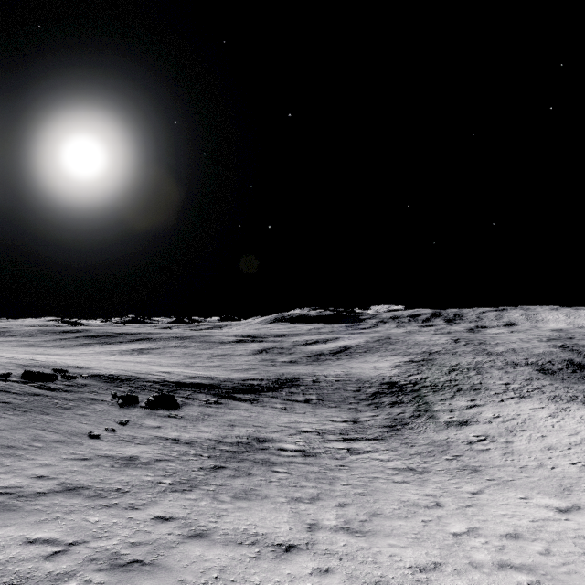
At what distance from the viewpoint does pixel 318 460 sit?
15508 mm

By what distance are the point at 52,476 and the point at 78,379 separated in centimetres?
1688

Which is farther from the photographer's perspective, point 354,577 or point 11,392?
point 11,392

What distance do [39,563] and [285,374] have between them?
38088 mm

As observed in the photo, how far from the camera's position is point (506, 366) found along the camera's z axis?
4722 cm

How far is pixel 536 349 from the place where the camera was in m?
57.5

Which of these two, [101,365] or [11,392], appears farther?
[101,365]

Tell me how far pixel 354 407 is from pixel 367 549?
22540mm

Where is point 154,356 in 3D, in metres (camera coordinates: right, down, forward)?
(-26.76, 12.54, 56.91)

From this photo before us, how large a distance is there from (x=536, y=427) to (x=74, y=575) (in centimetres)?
2928

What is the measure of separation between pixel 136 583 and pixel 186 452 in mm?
8666

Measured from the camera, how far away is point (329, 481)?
41.5ft

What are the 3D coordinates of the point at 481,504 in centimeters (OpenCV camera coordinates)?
(732, 821, 1134)

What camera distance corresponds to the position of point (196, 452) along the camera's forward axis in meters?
13.7

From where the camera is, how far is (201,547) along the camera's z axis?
6625 mm

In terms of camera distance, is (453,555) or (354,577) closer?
(354,577)

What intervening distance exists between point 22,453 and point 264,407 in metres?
18.3

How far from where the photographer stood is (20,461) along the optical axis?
9469mm

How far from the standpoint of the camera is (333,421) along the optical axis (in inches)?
954

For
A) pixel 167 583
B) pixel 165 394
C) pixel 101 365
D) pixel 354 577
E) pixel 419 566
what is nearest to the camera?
pixel 167 583

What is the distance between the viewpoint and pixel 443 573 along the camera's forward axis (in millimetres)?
6805

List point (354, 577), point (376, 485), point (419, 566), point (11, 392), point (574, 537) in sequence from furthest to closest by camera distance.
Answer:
point (11, 392), point (376, 485), point (574, 537), point (419, 566), point (354, 577)

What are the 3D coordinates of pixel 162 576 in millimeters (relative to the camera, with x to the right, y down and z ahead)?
(-2456, 5352, 5516)
